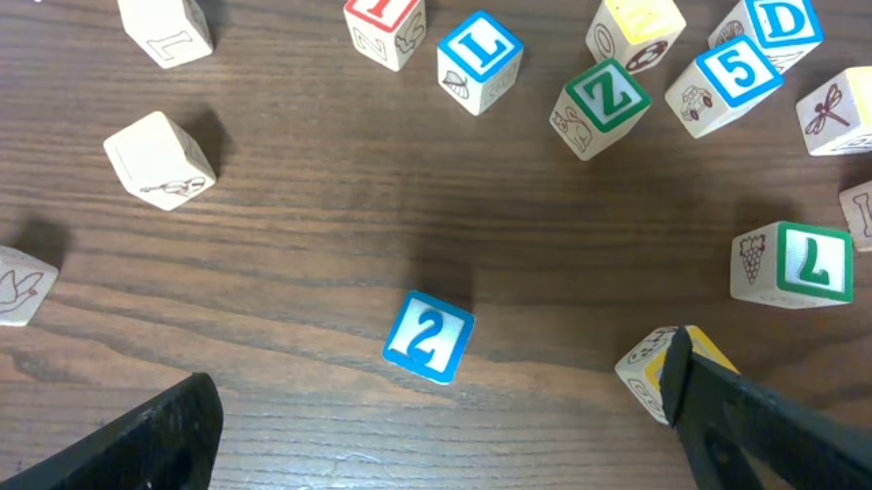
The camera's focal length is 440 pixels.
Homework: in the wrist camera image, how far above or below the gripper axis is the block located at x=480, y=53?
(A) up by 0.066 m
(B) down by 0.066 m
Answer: (A) up by 0.066 m
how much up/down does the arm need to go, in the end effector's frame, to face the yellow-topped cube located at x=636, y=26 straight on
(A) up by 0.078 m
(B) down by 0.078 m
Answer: (A) up by 0.078 m
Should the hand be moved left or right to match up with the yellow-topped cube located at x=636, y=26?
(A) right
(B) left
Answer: (A) right
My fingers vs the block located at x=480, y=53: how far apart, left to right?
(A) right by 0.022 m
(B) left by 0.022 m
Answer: (A) right by 0.022 m
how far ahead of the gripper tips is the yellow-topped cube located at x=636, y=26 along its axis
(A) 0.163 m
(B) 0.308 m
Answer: (A) 0.163 m
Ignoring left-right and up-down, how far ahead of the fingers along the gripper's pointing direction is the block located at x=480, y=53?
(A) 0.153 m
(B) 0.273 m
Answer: (A) 0.153 m
